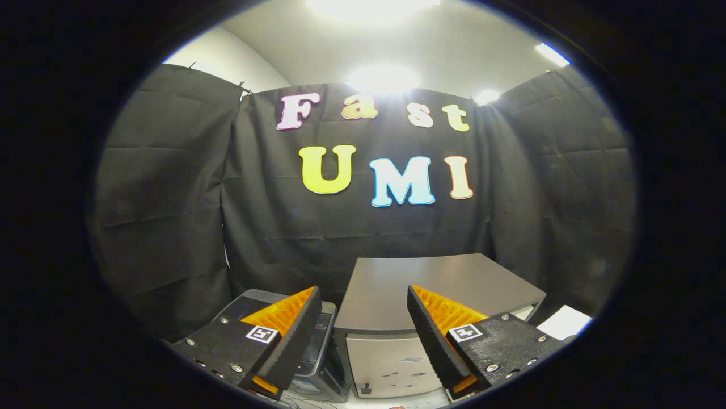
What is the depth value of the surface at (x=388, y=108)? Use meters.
1.034
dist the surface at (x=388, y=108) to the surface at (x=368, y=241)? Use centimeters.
96.9
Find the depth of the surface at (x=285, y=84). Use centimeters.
178.5
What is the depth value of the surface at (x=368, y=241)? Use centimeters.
101.2
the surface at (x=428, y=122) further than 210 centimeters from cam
no
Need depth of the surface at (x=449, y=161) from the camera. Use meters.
0.997
